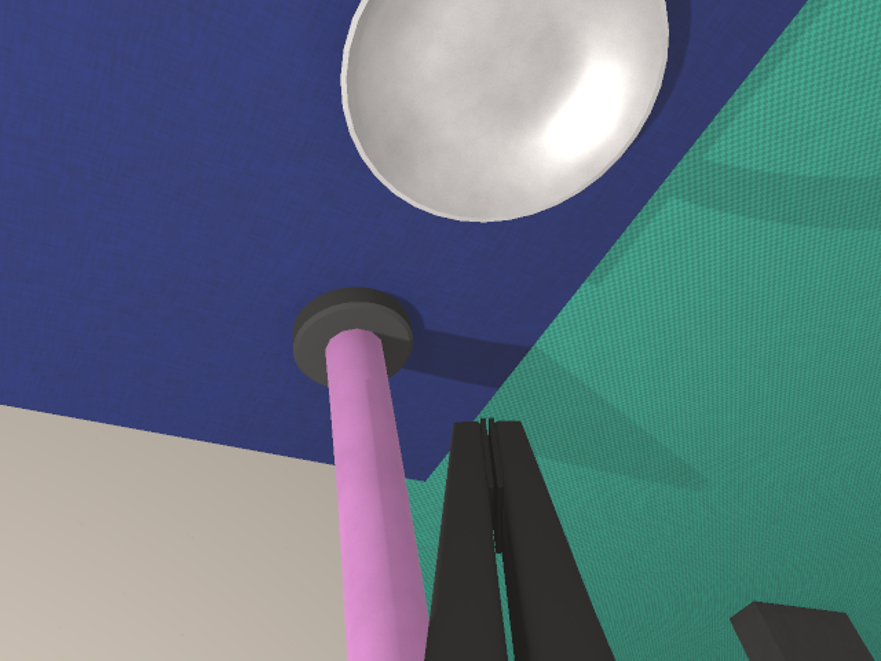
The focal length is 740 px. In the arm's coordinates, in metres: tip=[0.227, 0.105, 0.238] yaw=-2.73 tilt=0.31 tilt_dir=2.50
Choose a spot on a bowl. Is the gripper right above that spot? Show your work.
Bowl: pixel (499, 97)
Going straight down, the gripper lands: above the picture
Error right in the picture ≈ 0.084 m
Error up in the picture ≈ -0.085 m
Picture right, in the arm's axes = (cos(yaw), sin(yaw)) = (cos(-2.73), sin(-2.73)) = (-0.916, -0.400)
Picture up, in the arm's axes = (-sin(yaw), cos(yaw)) = (0.400, -0.916)
Move = error right × picture right + error up × picture up = 0.084 × (-0.916, -0.400) + (-0.085) × (0.400, -0.916) = (-0.111, 0.044) m
New position = tip + move = (0.227, 0.105) + (-0.111, 0.044) = (0.116, 0.149) m
Distance to move = √((-0.111)² + 0.044²) = 0.119 m
Lined up (within 0.02 m)? 0.119 ≥ 0.02, so no
